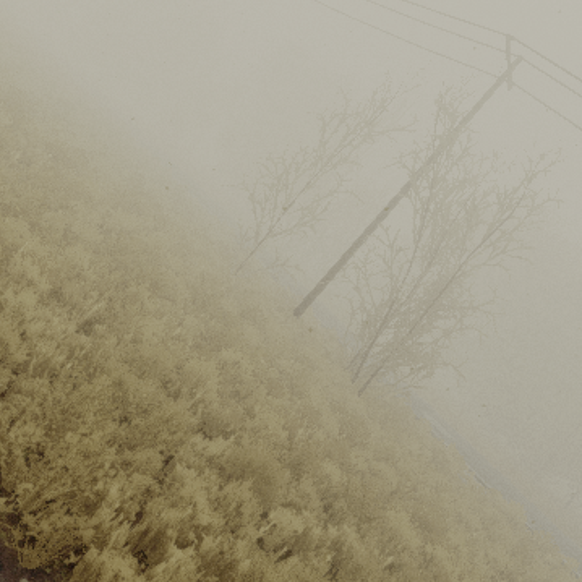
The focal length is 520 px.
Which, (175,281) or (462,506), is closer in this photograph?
(175,281)

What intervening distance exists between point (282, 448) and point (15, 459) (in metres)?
3.81

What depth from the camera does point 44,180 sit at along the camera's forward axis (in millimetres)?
9818

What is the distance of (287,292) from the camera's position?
842 inches

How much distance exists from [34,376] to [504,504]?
15.2m

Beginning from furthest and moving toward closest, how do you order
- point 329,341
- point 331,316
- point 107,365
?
point 331,316 → point 329,341 → point 107,365

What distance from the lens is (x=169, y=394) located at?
7398 mm

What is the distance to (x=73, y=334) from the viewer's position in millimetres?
6588

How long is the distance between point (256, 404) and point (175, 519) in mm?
3159

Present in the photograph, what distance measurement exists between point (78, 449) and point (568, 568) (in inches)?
644

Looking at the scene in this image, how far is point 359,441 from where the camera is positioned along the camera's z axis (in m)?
11.1

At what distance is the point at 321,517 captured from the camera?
7420mm

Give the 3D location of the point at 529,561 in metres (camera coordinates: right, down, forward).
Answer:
(5.70, 6.33, 12.41)

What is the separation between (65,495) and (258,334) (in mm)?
8079

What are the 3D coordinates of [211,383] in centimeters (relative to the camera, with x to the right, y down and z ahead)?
(-98, 117, 735)

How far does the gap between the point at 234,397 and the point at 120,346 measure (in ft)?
8.65

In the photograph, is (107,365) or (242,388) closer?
(107,365)

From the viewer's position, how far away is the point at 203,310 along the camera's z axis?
1090cm

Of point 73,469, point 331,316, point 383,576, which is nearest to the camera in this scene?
point 73,469

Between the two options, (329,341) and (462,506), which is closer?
(462,506)
